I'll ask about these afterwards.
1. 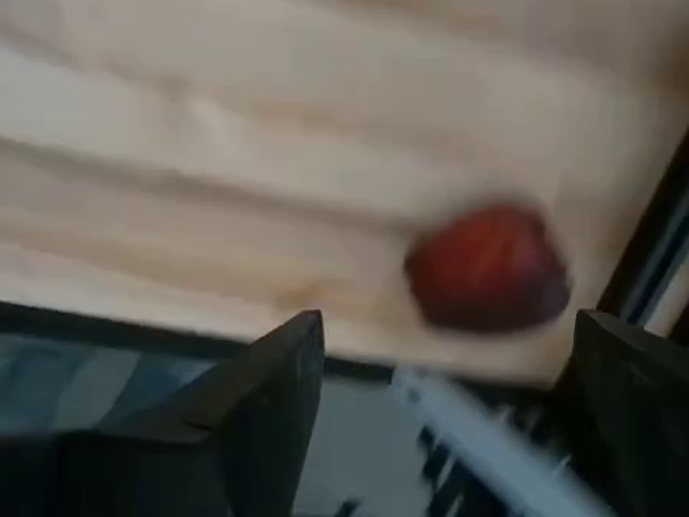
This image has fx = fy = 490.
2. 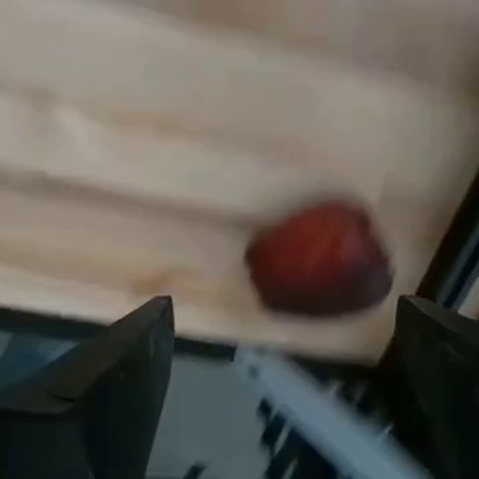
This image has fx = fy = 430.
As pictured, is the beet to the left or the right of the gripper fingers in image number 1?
right
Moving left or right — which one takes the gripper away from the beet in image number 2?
left
